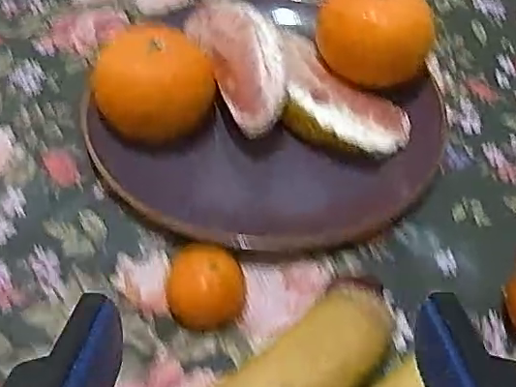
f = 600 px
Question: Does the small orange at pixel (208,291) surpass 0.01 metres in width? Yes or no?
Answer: Yes

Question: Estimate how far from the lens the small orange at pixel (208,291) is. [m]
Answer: 0.230

